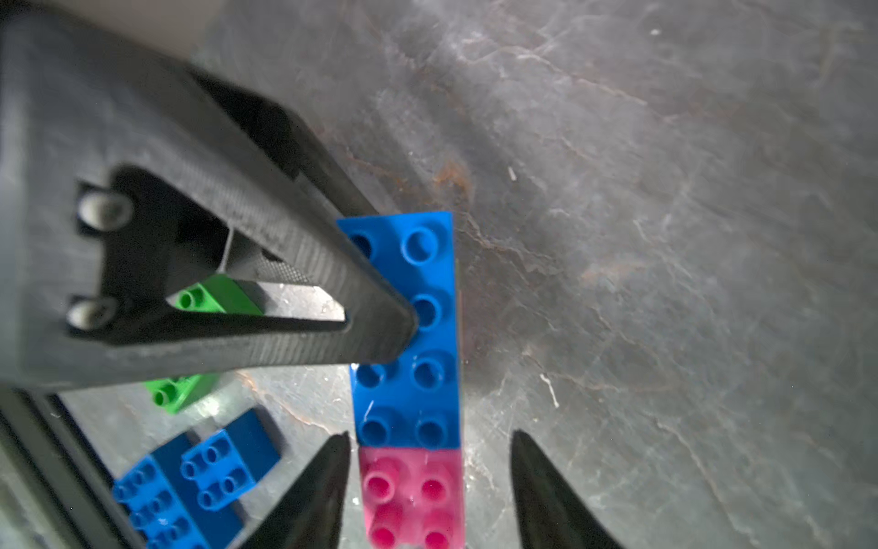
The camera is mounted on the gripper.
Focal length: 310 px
1. If I tell the robot to shift its gripper rightward in the camera frame, will that help it reach the green brick located at <211, 296>?
no
2. A robot ignoring depth compares the image sizes of the square blue brick located at <407, 393> and the green brick located at <211, 296>. Would it underestimate or overestimate the true size of the square blue brick located at <407, 393> relative to the green brick located at <211, 296>?
overestimate
3. To push the green brick located at <211, 296> away from the pink square brick located at <409, 479>, which side of the green brick located at <211, 296> does my hand go on, left or right, from the camera's view?
right
4. Using a heat-style depth colormap where near is light and far is dark, would the green brick located at <211, 296> or the pink square brick located at <409, 479> be the darker patch? Answer the green brick located at <211, 296> or the pink square brick located at <409, 479>.
the green brick
